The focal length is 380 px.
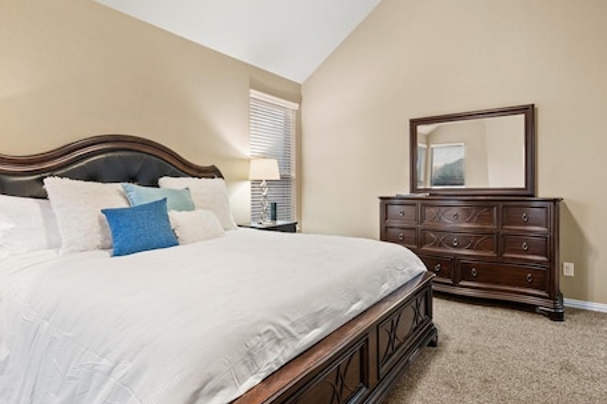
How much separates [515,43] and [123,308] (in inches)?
155

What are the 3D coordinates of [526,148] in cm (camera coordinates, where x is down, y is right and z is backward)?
(-51, 211, -346)

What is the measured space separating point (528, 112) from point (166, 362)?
3.67 m

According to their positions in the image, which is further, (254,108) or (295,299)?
(254,108)

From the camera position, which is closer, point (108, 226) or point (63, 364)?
point (63, 364)

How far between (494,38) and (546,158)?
1.29 meters

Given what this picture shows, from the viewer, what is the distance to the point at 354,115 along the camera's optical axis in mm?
4605

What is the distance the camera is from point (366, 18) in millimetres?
4446

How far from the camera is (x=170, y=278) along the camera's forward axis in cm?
162

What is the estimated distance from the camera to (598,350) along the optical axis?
2470 mm

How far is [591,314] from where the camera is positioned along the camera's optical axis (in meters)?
3.16

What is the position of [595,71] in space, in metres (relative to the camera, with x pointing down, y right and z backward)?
(-1.14, 2.56, -3.14)

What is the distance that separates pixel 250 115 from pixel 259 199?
3.31ft

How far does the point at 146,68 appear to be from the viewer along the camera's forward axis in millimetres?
3317

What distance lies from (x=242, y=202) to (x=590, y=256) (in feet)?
11.3

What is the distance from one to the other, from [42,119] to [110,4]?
108cm

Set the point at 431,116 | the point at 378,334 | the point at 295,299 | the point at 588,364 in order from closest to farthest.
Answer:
the point at 295,299 < the point at 378,334 < the point at 588,364 < the point at 431,116

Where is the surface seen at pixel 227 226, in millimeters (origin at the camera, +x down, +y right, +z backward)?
(204, -656, -3302)

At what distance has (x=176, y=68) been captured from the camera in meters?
3.56

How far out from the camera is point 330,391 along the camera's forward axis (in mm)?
1491

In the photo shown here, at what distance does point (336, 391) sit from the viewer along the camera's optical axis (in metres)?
1.53

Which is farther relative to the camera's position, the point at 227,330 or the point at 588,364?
the point at 588,364

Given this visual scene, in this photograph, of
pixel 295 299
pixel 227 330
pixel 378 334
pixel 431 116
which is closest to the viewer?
pixel 227 330
